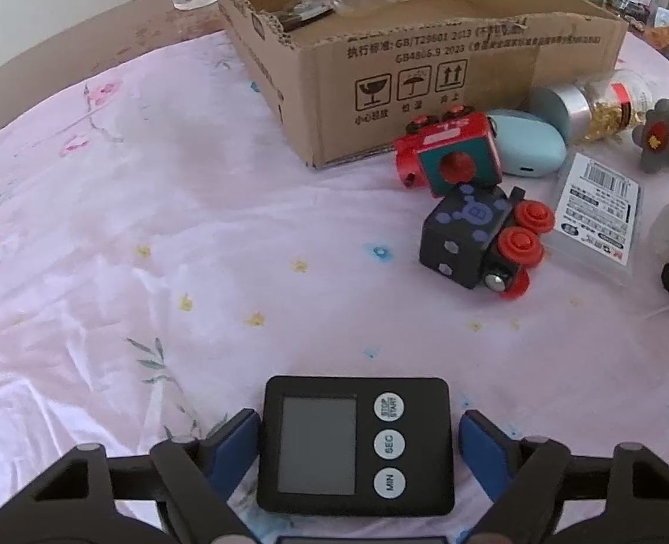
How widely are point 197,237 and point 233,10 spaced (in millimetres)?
184

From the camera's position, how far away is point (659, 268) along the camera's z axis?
0.625 ft

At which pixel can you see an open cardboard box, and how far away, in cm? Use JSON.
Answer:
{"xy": [425, 50], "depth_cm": 19.6}

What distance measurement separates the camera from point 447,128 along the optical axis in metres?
0.197

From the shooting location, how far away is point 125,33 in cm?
42.0

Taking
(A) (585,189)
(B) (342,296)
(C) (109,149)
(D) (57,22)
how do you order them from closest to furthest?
1. (B) (342,296)
2. (A) (585,189)
3. (C) (109,149)
4. (D) (57,22)

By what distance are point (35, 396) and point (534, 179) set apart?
284 mm

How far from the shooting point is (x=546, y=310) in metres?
0.178

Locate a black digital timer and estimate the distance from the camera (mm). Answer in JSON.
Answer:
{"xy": [355, 445], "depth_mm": 140}

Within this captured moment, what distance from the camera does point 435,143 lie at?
0.622ft

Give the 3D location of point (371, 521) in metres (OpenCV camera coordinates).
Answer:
(0.012, 0.086, 0.132)

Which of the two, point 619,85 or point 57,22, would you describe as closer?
point 619,85

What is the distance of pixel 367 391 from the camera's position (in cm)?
15.1

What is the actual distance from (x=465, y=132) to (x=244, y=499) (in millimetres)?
177

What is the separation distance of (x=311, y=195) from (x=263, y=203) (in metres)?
0.025

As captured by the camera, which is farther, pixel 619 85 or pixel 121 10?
pixel 121 10

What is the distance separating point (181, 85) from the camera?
12.05 inches

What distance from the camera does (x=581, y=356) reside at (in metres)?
0.164

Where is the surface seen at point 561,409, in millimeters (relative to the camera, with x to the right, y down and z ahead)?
(91, 54, 152)
